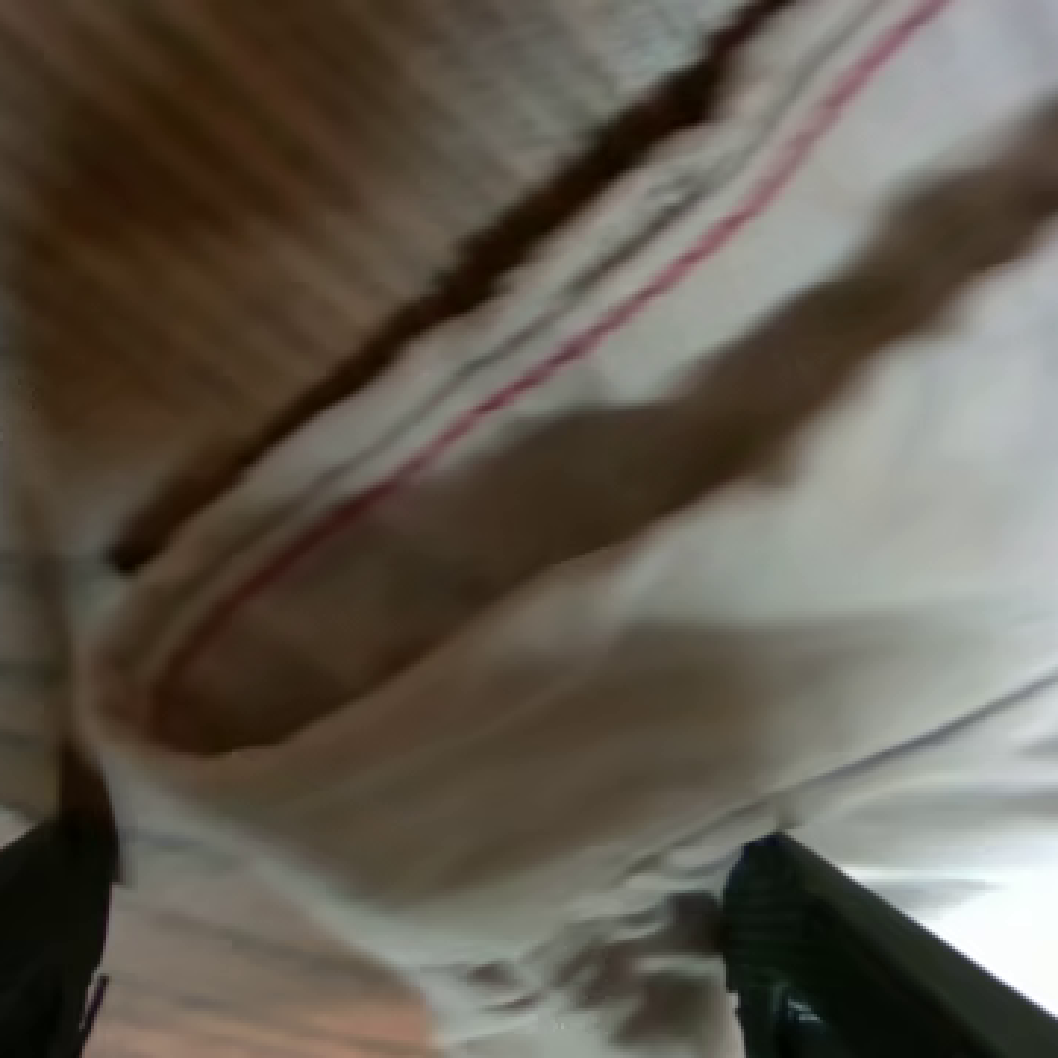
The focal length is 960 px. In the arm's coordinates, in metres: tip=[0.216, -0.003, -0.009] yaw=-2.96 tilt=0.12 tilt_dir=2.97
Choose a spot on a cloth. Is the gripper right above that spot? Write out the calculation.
Cloth: pixel (821, 533)
Going straight down, the gripper lands at: (415, 870)
Offset right in the picture ≈ 0.033 m
Offset up in the picture ≈ 0.039 m
Picture right, in the arm's axes = (cos(yaw), sin(yaw)) = (cos(-2.96), sin(-2.96)) = (-0.984, -0.181)
Picture up, in the arm's axes = (-sin(yaw), cos(yaw)) = (0.181, -0.984)
Move = offset right × picture right + offset up × picture up = 0.033 × (-0.984, -0.181) + 0.039 × (0.181, -0.984) = (-0.025, -0.044) m
Target = tip + move = (0.216, -0.003) + (-0.025, -0.044) = (0.191, -0.047) m
Length of the move = √((-0.025)² + (-0.044)²) = 0.051 m
Lined up (within 0.02 m)? 0.051 ≥ 0.02, so no
